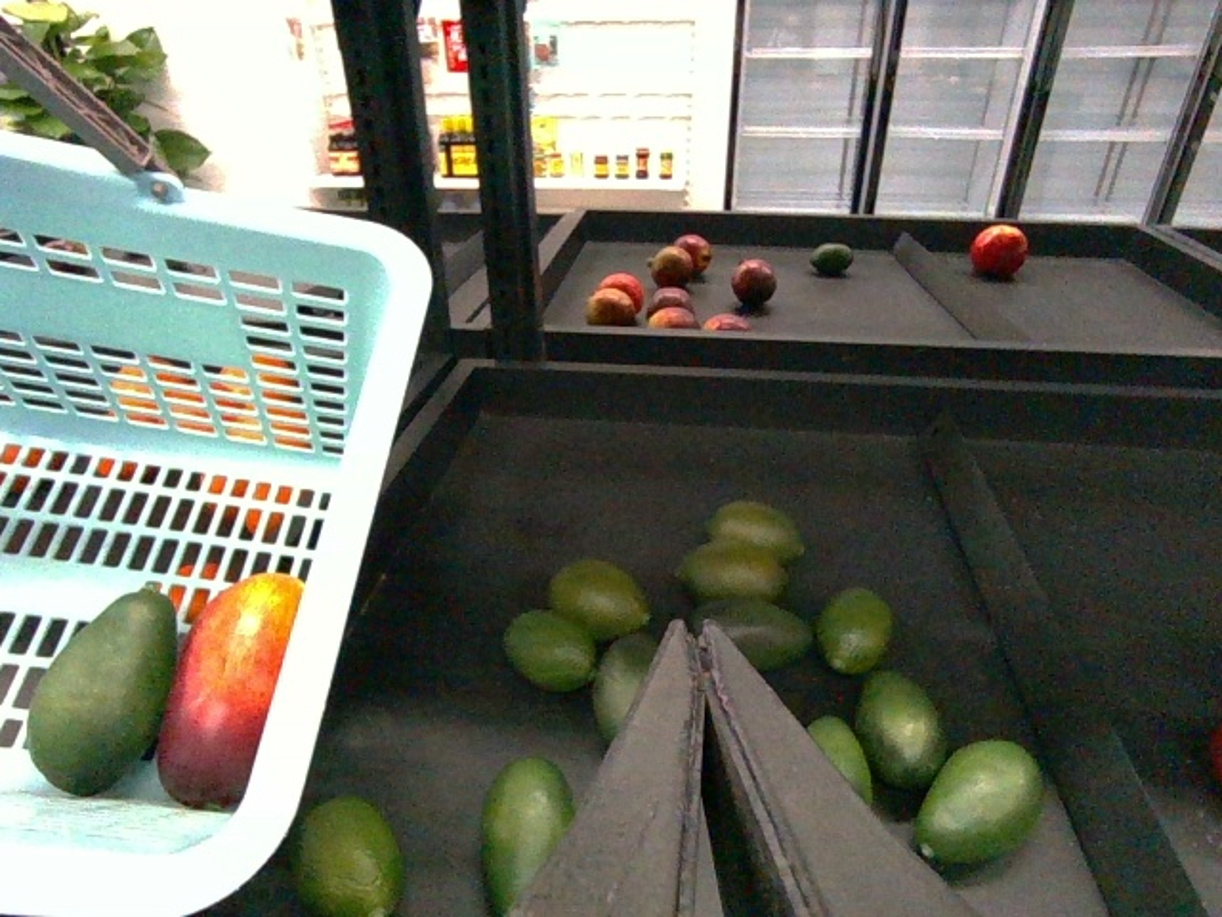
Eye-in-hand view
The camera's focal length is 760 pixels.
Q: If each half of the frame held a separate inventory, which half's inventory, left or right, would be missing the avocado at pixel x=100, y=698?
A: right
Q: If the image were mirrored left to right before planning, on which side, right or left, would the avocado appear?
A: right
